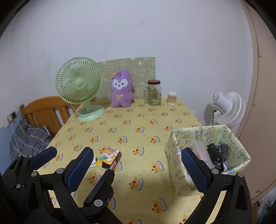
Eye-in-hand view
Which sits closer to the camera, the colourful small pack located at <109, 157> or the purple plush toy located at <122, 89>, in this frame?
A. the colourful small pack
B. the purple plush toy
A
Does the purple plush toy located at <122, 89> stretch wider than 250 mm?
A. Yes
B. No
B
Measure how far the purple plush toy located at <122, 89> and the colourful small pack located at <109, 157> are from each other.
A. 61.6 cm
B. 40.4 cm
B
